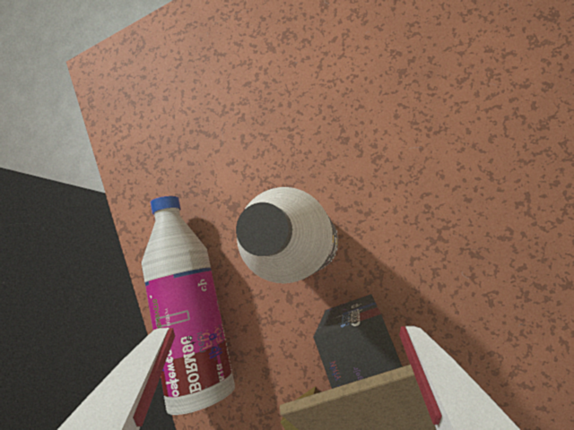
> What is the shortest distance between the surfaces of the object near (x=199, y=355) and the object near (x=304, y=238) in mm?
69mm
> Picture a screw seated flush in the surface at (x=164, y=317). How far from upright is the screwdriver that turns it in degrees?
6 degrees
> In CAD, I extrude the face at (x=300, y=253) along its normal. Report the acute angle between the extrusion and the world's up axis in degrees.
59 degrees
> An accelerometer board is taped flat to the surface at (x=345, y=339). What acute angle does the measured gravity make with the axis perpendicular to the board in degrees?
0 degrees
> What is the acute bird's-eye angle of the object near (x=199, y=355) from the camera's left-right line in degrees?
76 degrees
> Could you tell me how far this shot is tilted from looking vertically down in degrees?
13 degrees
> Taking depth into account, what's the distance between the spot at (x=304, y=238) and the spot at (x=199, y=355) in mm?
177mm
